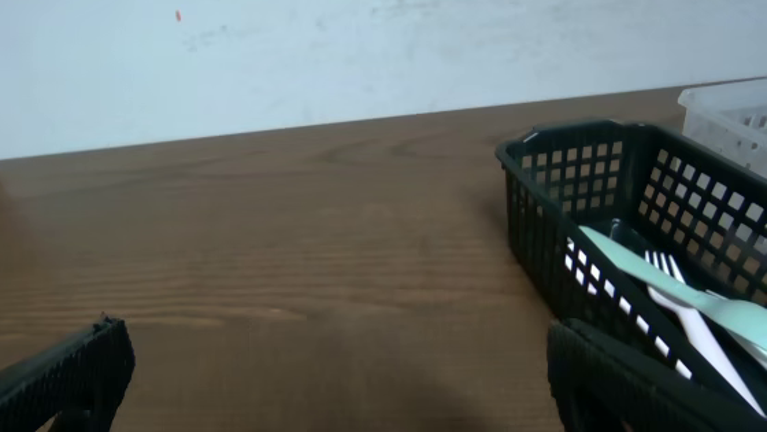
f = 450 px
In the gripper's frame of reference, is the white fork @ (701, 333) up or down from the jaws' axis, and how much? Down by 4.6 in.
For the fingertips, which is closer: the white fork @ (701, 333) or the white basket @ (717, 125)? The white fork.
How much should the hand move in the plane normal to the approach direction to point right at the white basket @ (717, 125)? Right by 11.1 in / down by 1.2 in.
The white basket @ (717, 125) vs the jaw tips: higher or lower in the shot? Higher.
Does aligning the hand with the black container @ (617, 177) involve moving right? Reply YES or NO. YES.
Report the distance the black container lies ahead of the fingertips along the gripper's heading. 9.8 in.
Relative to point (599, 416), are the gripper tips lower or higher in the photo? Higher.
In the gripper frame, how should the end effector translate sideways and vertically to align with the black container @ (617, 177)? Right by 9.0 in / down by 3.0 in.
